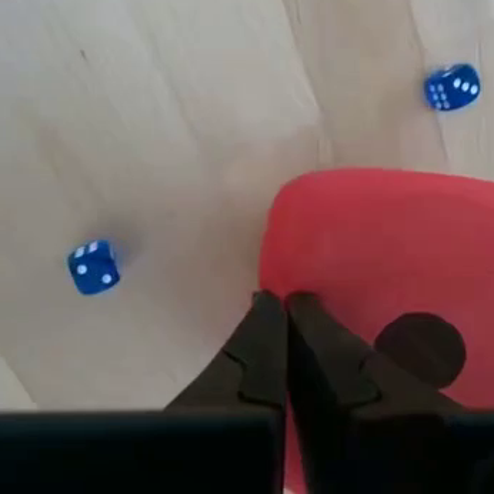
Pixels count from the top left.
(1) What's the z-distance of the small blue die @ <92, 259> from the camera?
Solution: The picture puts the small blue die @ <92, 259> at a depth of 5.8 inches.
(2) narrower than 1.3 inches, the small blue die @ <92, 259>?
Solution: Yes.
